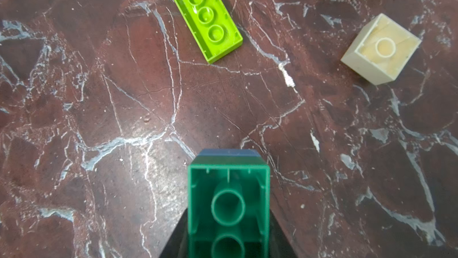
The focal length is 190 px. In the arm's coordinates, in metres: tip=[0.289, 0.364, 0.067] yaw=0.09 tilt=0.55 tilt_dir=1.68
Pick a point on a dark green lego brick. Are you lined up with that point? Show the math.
Dark green lego brick: pixel (228, 177)
Going straight down, the gripper lands at: (227, 218)
Gap right in the image ≈ 0.000 m
Gap up in the image ≈ 0.023 m
Image right, in the arm's axes = (cos(yaw), sin(yaw)) = (cos(0.09), sin(0.09)) = (0.996, 0.090)
Image up, in the arm's axes = (-sin(yaw), cos(yaw)) = (-0.090, 0.996)
Move = gap right * image right + gap up * image up = 0.000 * (0.996, 0.090) + 0.023 * (-0.090, 0.996) = (-0.002, 0.023) m
Goal = tip + move = (0.289, 0.364) + (-0.002, 0.023) = (0.287, 0.387) m
Distance to move = sqrt((-0.002)^2 + 0.023^2) = 0.023 m
Lined up (within 0.02 m)? 0.023 >= 0.02, so no
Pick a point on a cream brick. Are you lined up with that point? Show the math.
Cream brick: pixel (381, 49)
Going straight down, the gripper lands at: (227, 218)
Gap right in the image ≈ 0.105 m
Gap up in the image ≈ 0.093 m
Image right, in the arm's axes = (cos(yaw), sin(yaw)) = (cos(0.09), sin(0.09)) = (0.996, 0.090)
Image up, in the arm's axes = (-sin(yaw), cos(yaw)) = (-0.090, 0.996)
Move = gap right * image right + gap up * image up = 0.105 * (0.996, 0.090) + 0.093 * (-0.090, 0.996) = (0.096, 0.102) m
Goal = tip + move = (0.289, 0.364) + (0.096, 0.102) = (0.385, 0.466) m
Distance to move = sqrt(0.096^2 + 0.102^2) = 0.140 m
Lined up (within 0.02 m)? 0.140 >= 0.02, so no
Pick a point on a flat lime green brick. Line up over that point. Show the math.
Flat lime green brick: pixel (206, 15)
Going straight down, the gripper lands at: (227, 218)
Gap right in the image ≈ -0.019 m
Gap up in the image ≈ 0.125 m
Image right, in the arm's axes = (cos(yaw), sin(yaw)) = (cos(0.09), sin(0.09)) = (0.996, 0.090)
Image up, in the arm's axes = (-sin(yaw), cos(yaw)) = (-0.090, 0.996)
Move = gap right * image right + gap up * image up = -0.019 * (0.996, 0.090) + 0.125 * (-0.090, 0.996) = (-0.030, 0.123) m
Goal = tip + move = (0.289, 0.364) + (-0.030, 0.123) = (0.259, 0.487) m
Distance to move = sqrt((-0.030)^2 + 0.123^2) = 0.127 m
Lined up to begin with (within 0.02 m)? 0.127 >= 0.02, so no
